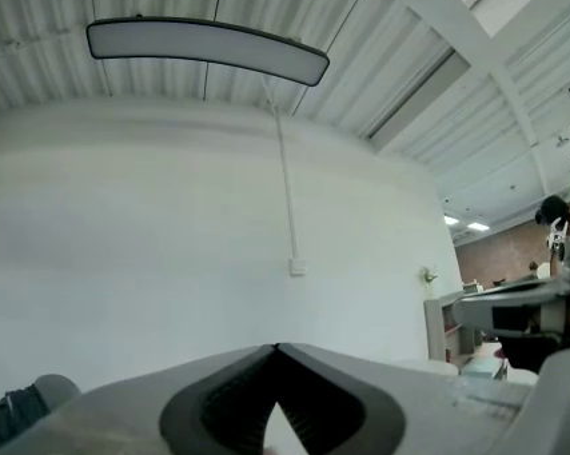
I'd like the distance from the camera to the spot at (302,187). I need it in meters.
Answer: 1.280
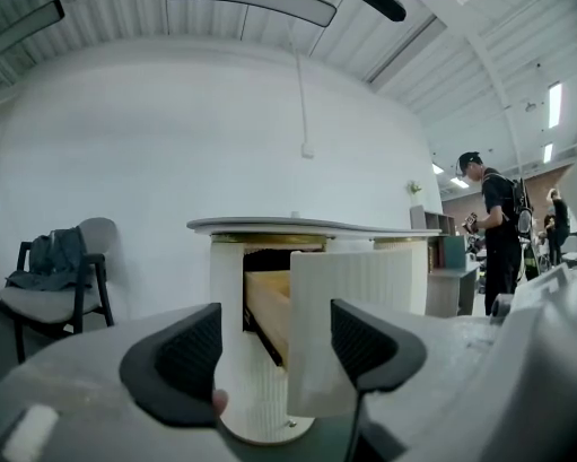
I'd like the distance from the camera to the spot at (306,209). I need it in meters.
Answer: 1.029
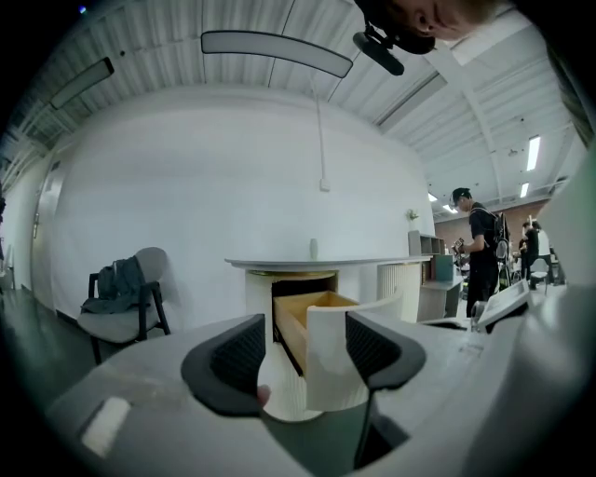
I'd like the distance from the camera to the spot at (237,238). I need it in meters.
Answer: 0.829
